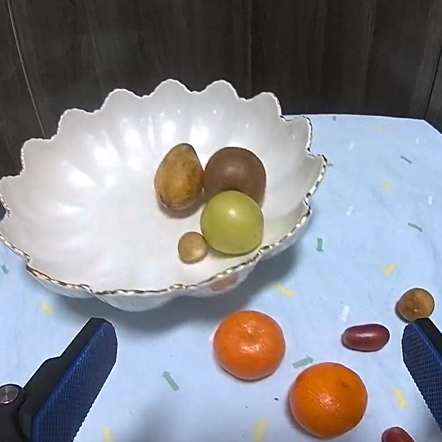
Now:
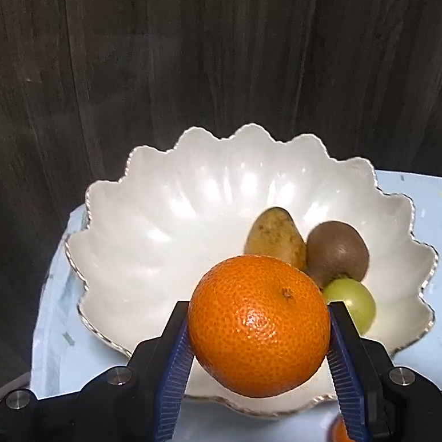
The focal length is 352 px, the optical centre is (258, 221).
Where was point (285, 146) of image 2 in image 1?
[199, 95]
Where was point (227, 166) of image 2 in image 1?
[149, 118]
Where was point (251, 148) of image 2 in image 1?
[169, 100]
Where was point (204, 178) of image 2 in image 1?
[125, 129]
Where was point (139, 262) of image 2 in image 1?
[67, 203]
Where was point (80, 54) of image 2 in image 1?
[29, 46]
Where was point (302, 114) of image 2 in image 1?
[257, 83]
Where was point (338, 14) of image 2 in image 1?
out of view
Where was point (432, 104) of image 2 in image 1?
[369, 50]
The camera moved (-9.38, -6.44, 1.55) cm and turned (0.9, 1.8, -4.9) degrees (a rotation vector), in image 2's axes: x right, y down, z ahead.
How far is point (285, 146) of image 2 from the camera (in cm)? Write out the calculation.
In image 1: (199, 95)
Lens distortion: too large to triangulate
Depth ~ 36.2 cm
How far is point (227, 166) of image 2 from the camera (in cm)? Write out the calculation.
In image 1: (149, 118)
Lens distortion: too large to triangulate
Depth ~ 35.8 cm
